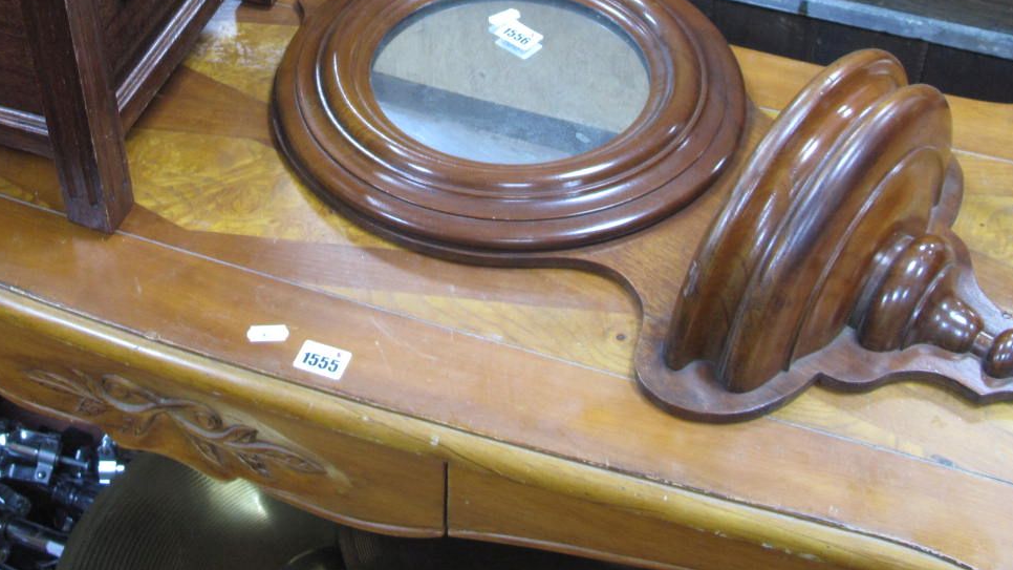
The depth of the surface at (448, 53) is 1.49 meters.
Seen from the camera, the round mirror glass lies at a depth of 1.46 meters.
The distance from the camera to the surface at (921, 459) is 1.19 meters.
